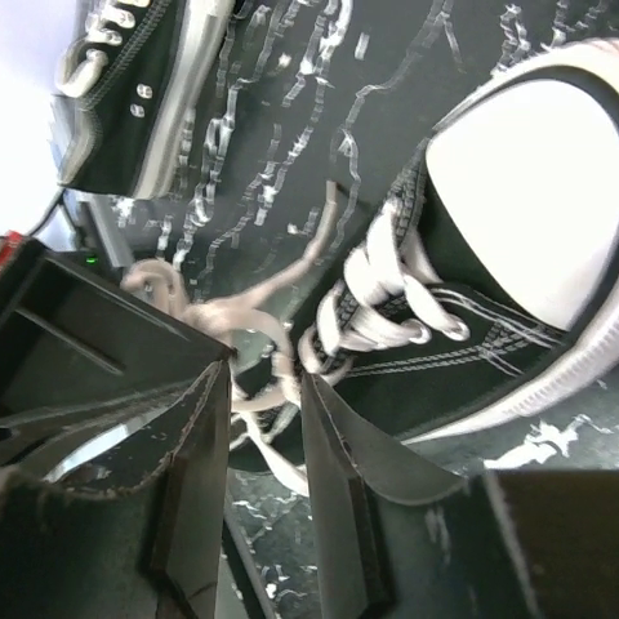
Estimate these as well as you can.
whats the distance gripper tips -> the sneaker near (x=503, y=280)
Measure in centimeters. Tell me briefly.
The gap from the gripper tips to the sneaker near (x=503, y=280) is around 7cm.
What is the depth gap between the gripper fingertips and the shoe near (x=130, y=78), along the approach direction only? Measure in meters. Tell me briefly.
The gripper's remaining advance to be level with the shoe near (x=130, y=78) is 0.25m.
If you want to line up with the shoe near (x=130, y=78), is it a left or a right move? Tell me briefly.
The shoe near (x=130, y=78) is positioned to the gripper's left.
